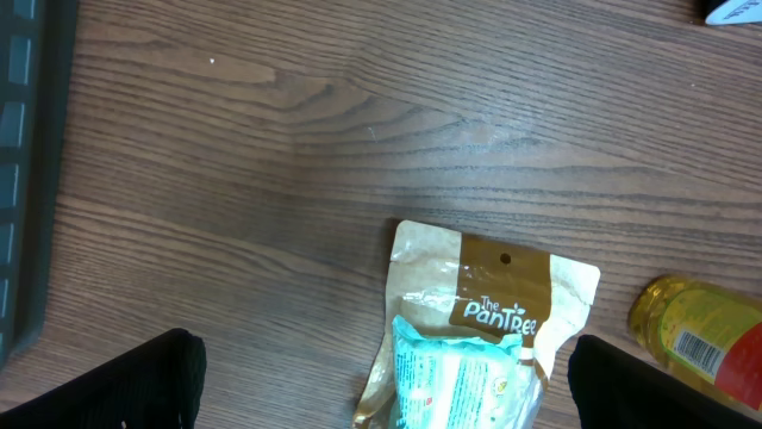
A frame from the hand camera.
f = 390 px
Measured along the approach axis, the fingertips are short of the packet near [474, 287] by 0.13 metres.
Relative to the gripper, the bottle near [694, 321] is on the right.
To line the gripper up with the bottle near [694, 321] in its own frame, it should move 0.19 metres to the right and 0.09 metres down.
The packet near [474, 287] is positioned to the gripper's right.
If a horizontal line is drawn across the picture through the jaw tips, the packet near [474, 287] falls above it.
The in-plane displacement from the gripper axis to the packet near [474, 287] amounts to 0.06 metres to the right and 0.08 metres down.
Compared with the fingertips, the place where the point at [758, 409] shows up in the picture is lower.
